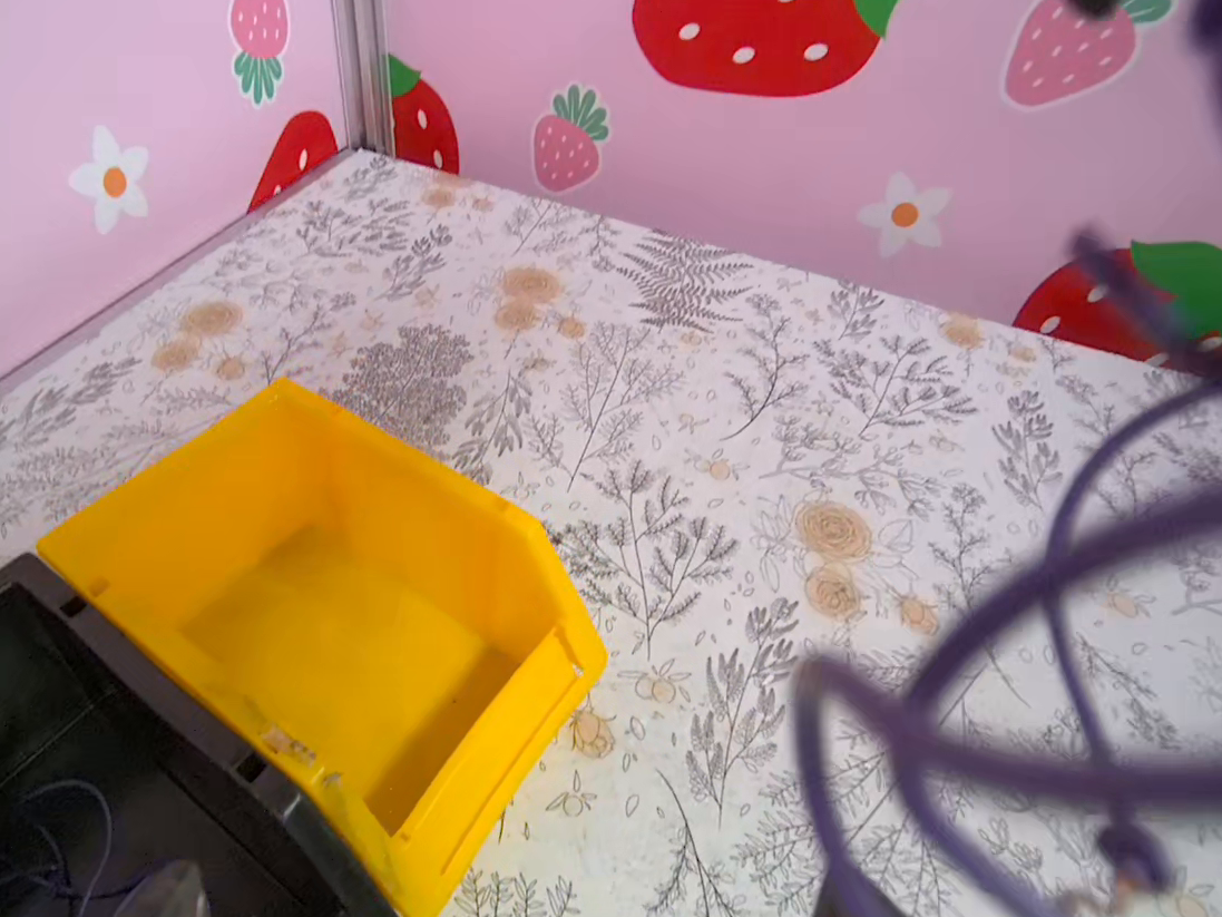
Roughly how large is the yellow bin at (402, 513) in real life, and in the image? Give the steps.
Physical size ≈ 17.7 cm
Edges: (193, 441), (526, 777)
Size in the image = √((526 − 193)² + (777 − 441)²) = 473 px
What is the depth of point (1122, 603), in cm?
35.6
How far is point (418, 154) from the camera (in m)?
0.710
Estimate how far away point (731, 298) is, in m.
0.514
